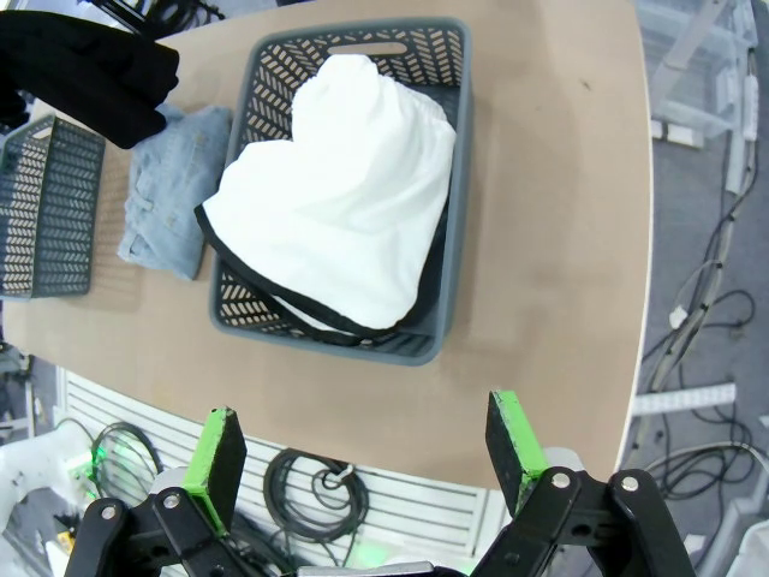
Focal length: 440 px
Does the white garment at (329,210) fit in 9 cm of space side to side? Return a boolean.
False
